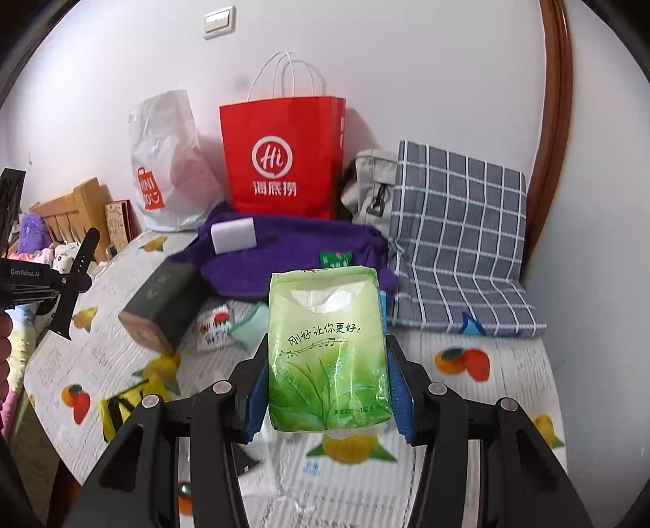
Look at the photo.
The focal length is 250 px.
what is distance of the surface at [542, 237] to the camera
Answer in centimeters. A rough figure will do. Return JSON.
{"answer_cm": 45}

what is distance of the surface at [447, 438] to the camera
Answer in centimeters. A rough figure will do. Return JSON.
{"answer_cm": 5}

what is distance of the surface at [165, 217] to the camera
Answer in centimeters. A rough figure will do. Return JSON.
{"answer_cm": 47}

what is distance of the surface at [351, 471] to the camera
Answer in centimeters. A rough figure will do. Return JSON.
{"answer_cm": 18}

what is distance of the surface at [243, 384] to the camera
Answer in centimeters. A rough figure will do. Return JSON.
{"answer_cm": 8}

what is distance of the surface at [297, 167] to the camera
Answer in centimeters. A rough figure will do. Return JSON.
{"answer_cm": 44}

